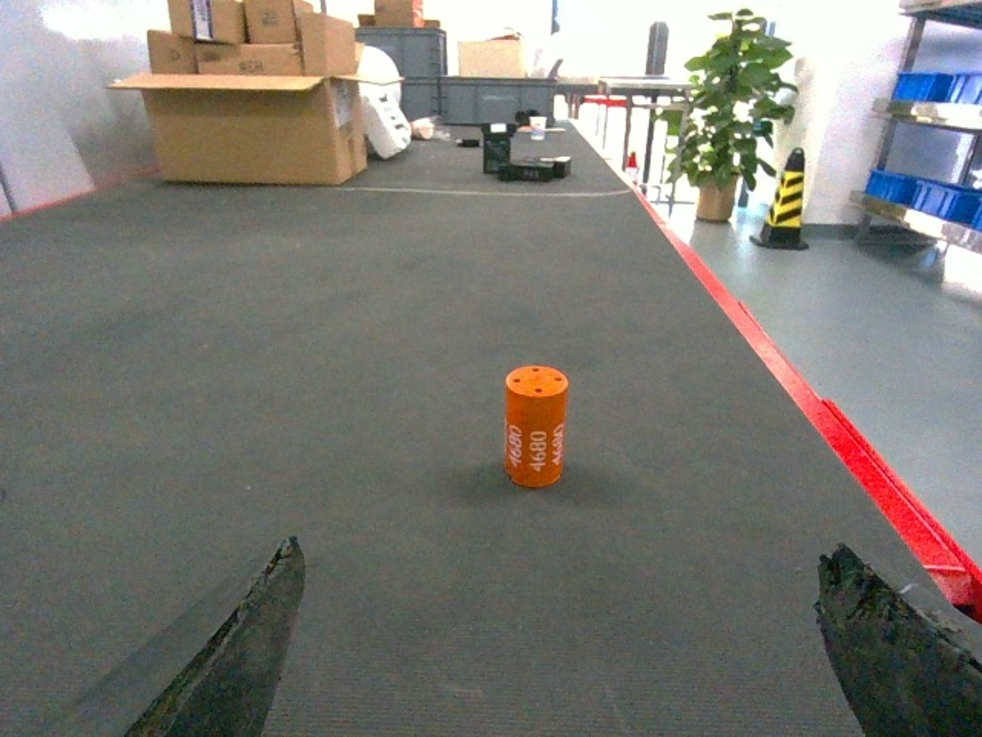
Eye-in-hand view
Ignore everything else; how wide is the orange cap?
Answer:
~4.3 cm
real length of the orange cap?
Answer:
~8.9 cm
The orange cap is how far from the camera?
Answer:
~43.2 cm
